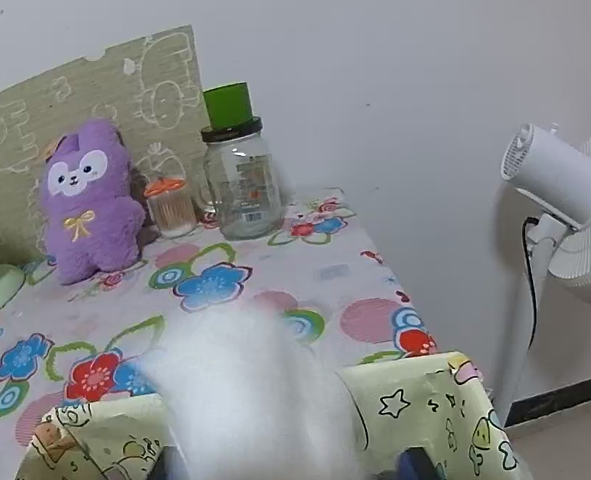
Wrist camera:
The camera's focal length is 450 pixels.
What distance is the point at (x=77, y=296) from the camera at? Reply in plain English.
I'd estimate 0.499 m.
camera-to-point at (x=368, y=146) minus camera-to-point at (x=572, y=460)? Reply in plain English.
Looks like -0.210 m.
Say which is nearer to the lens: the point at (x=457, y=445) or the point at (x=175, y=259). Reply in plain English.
The point at (x=457, y=445), by the look of it.
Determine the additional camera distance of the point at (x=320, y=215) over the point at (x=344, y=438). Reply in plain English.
Just about 0.486 m.
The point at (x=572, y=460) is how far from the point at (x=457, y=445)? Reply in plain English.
My estimate is 1.067 m.
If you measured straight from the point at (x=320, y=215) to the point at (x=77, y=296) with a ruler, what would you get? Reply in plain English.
Close to 0.321 m.
